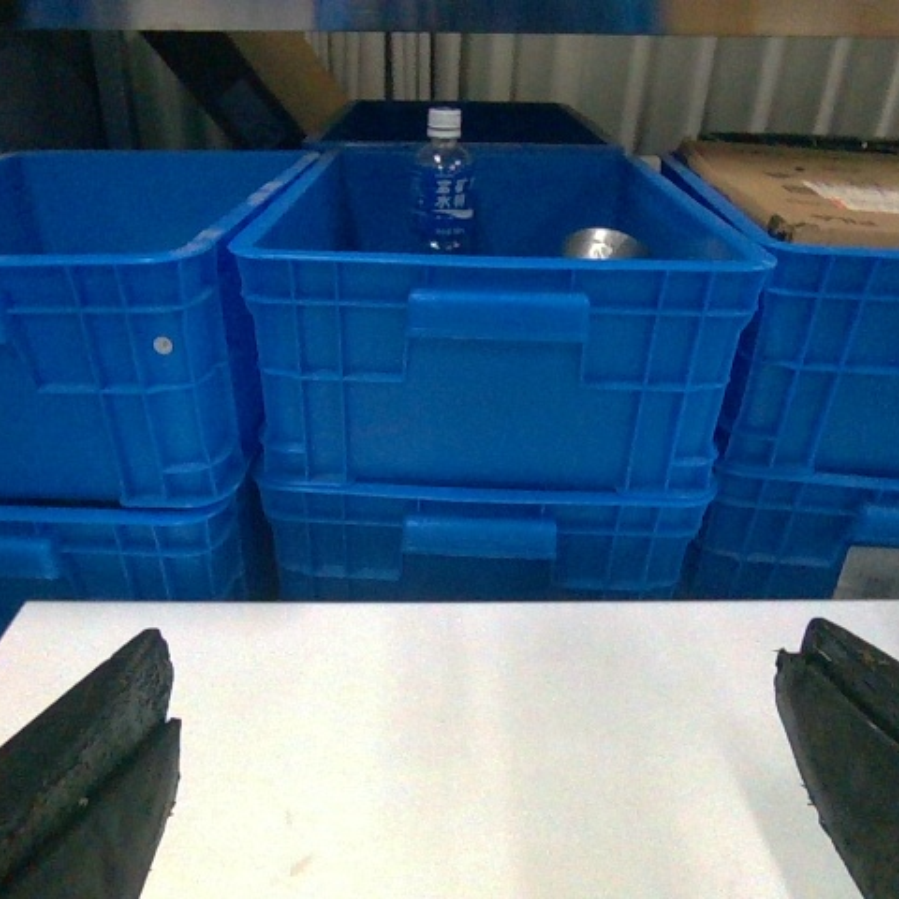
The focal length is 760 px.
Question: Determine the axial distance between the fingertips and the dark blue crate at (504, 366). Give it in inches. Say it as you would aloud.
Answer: Fourteen inches

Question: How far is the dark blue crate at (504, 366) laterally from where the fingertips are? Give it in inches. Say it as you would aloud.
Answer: Two inches right

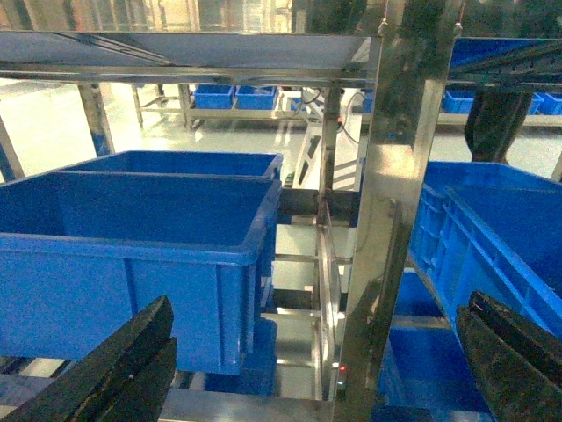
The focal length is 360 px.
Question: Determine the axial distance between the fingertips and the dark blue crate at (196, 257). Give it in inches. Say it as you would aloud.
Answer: Eight inches

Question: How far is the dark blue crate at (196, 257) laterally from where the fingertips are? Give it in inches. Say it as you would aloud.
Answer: Four inches left

